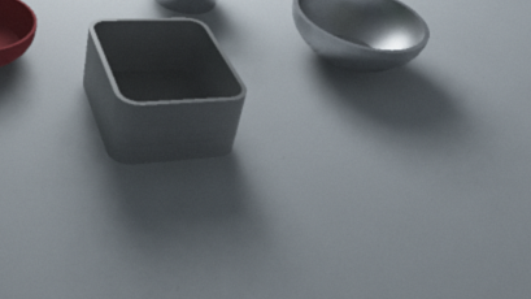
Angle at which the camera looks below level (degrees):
37
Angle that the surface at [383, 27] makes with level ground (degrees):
46
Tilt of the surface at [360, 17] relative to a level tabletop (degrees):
46
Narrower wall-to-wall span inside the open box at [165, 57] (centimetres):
8.4
